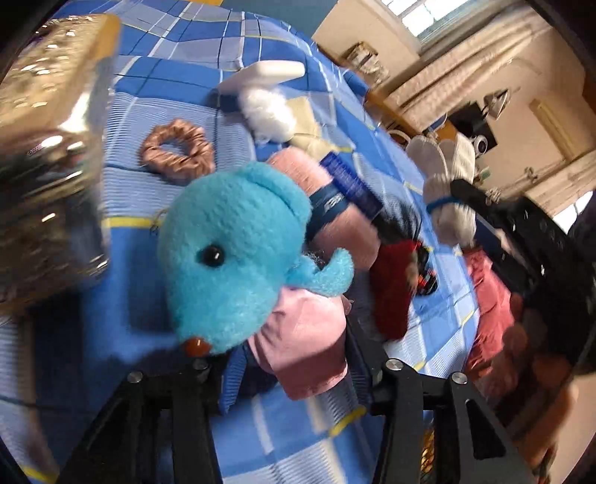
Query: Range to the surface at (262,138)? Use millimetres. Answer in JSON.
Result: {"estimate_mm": 212}
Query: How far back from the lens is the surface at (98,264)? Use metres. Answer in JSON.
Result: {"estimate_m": 0.073}
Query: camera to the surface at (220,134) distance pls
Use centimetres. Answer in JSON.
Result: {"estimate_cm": 18.7}
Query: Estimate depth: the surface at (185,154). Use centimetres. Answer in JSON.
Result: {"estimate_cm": 15.4}
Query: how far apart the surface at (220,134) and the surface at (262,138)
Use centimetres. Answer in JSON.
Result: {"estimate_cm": 4.6}
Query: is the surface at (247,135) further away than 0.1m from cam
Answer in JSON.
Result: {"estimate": true}
